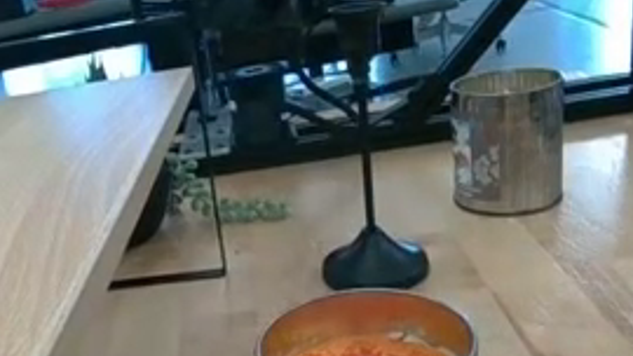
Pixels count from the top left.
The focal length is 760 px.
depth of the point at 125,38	107.7 cm
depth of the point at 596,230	54.0 cm
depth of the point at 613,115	76.9 cm
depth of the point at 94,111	40.7 cm
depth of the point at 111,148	32.9 cm
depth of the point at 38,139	36.2 cm
